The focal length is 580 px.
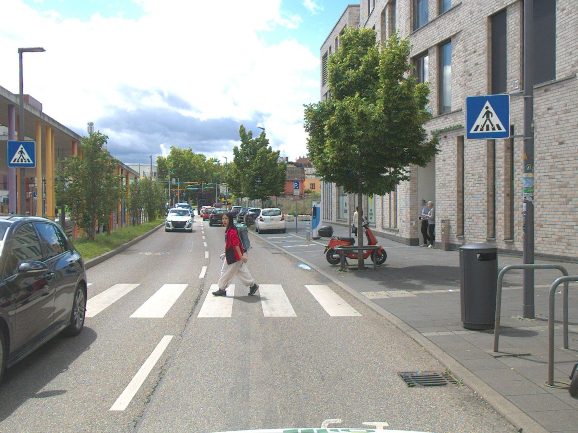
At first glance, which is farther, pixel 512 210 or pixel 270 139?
pixel 270 139

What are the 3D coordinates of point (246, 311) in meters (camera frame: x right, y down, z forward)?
(-0.67, 1.44, 9.27)

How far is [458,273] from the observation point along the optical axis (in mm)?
13674

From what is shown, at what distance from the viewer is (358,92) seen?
46.6 ft

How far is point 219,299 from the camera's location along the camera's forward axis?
1043 centimetres

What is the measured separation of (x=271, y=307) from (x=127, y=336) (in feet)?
9.38

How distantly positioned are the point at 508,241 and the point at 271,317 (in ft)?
36.1

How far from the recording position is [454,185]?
20093 mm

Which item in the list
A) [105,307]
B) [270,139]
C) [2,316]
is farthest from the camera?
[270,139]

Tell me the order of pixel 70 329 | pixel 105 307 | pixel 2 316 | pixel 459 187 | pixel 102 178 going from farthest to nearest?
1. pixel 102 178
2. pixel 459 187
3. pixel 105 307
4. pixel 70 329
5. pixel 2 316

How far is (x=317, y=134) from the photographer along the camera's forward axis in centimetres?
1573

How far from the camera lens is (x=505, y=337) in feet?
22.6

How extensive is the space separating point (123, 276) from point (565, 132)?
11641mm

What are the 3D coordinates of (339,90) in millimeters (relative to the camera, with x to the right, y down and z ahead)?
(1293, -3123, 15048)

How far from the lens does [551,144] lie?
50.6 ft

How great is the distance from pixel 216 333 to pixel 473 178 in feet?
44.8

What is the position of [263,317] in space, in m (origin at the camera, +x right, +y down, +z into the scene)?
(-0.38, 1.42, 8.59)

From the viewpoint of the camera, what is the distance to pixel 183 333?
7576 mm

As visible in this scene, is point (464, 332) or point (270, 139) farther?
point (270, 139)

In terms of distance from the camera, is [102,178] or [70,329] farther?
[102,178]

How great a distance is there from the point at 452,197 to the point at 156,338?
49.5 feet

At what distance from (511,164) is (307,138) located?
20.2ft

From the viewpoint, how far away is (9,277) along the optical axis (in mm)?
5169
